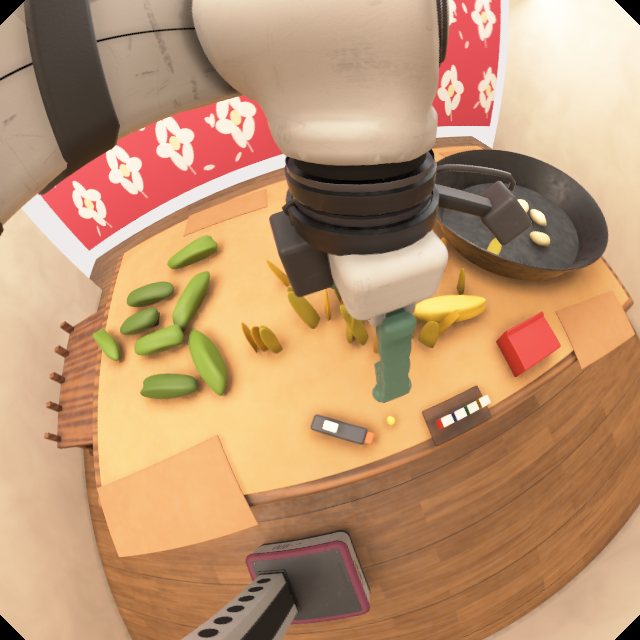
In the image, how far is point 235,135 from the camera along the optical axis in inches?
38.77

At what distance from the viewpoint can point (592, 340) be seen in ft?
1.470

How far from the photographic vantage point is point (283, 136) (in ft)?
0.228

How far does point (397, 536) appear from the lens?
0.859 meters

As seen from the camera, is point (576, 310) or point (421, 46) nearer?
point (421, 46)

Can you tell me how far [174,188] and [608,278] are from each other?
6.422ft

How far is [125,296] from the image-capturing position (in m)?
0.811

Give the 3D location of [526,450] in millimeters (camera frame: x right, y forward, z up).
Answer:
(1037, 912, -655)

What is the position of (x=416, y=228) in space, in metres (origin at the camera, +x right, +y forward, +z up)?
(0.036, 0.090, 0.034)

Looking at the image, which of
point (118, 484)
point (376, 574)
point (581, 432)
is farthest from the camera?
point (581, 432)

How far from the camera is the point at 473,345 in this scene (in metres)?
0.528

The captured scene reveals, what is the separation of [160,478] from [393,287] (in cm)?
68.6

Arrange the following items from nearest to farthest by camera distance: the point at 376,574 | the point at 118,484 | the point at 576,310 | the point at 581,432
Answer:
the point at 118,484 < the point at 576,310 < the point at 376,574 < the point at 581,432

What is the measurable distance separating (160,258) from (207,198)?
197.0 cm

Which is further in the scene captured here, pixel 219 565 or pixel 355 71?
pixel 219 565

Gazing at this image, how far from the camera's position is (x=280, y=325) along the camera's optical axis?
2.082 feet

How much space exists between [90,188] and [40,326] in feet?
4.040

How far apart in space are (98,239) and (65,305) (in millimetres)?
1023

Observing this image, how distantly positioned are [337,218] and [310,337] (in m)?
0.523

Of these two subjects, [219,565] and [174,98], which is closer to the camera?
[174,98]

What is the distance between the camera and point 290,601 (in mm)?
564

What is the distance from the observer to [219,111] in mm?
856

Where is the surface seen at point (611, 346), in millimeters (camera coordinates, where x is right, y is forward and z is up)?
(856, 420, -78)
